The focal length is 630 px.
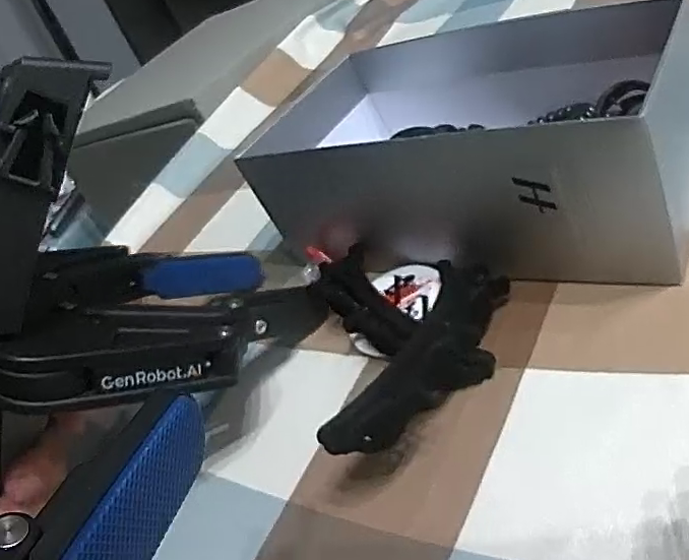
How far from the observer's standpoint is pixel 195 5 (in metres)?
2.483

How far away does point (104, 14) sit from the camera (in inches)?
108.27

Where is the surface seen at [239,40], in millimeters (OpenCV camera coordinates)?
(-121, -253, 637)

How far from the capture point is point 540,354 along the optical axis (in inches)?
7.68

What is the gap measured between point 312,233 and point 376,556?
0.490 feet

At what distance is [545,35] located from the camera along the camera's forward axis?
246 mm

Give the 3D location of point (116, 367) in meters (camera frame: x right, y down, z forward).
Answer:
(-0.070, 0.027, 0.182)

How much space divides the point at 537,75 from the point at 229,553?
0.234 meters

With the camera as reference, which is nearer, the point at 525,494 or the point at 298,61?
the point at 525,494

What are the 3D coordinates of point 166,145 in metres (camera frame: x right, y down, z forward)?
(-0.181, -0.128, 0.599)

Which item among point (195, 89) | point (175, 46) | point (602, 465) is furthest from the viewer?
point (175, 46)

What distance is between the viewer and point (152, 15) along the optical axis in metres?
2.633

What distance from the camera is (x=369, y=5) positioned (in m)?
0.613

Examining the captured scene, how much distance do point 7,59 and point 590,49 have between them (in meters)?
3.531

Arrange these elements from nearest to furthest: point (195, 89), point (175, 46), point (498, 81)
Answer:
point (498, 81) < point (195, 89) < point (175, 46)

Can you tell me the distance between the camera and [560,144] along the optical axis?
17.2 cm

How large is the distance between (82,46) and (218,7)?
1.120 meters

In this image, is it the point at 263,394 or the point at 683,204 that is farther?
the point at 263,394

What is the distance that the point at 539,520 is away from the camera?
152 millimetres

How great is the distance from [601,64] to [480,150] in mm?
97

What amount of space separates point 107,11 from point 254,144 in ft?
9.749

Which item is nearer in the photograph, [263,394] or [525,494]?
[525,494]

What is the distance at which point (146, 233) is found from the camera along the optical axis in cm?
45.3
